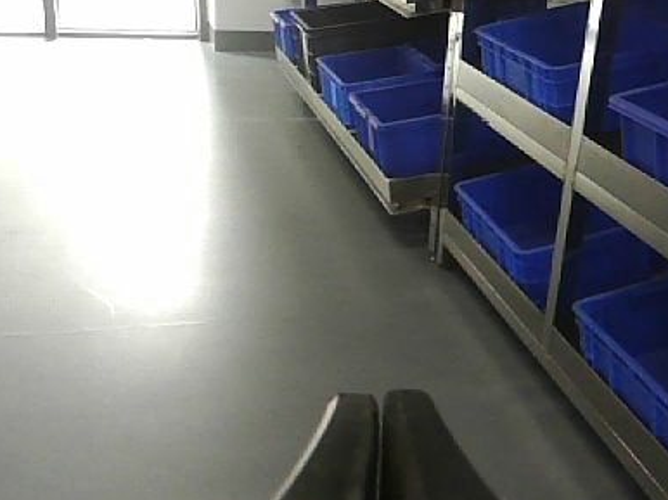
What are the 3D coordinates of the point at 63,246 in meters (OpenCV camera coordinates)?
(-0.748, -0.010, 2.428)

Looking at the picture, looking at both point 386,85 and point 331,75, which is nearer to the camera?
point 386,85

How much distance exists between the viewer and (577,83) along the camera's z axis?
63.40 inches

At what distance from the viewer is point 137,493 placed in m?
1.516

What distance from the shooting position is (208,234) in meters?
2.512

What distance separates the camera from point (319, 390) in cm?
180.9

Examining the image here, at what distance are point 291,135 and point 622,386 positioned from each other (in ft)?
6.983

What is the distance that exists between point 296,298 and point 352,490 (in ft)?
6.854

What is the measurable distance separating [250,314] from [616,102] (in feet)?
3.509

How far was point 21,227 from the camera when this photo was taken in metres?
2.544

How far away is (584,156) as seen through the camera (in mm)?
1527

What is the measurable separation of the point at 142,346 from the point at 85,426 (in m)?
0.296

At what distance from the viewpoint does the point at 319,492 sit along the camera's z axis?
0.090 metres

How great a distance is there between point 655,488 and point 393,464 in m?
1.421

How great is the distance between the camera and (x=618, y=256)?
1738mm

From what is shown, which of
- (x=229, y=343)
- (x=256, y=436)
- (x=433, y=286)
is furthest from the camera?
(x=433, y=286)

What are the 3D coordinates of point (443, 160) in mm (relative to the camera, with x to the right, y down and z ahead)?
(293, -241, 2266)

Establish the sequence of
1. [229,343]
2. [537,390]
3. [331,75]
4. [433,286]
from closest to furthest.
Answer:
[537,390], [229,343], [433,286], [331,75]

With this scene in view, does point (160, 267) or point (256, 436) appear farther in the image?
point (160, 267)

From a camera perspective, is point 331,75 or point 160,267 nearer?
point 160,267

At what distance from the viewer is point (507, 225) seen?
7.179 feet

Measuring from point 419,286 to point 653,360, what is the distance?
0.767m

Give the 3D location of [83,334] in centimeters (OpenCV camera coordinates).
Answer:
(-56.9, 19.3, 199.7)
